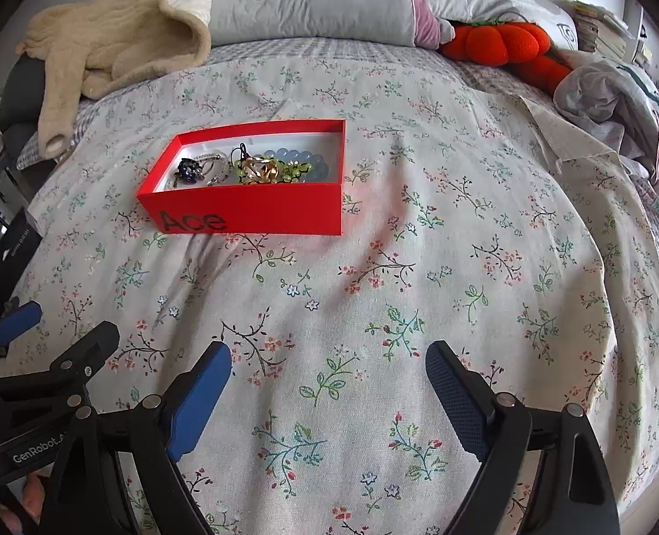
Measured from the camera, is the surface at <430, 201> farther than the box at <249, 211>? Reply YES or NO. YES.
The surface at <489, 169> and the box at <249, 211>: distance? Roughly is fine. About 27 cm.
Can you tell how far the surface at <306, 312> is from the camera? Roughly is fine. About 19 cm.
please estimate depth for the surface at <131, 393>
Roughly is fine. About 15 cm.
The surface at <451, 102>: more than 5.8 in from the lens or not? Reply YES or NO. YES.
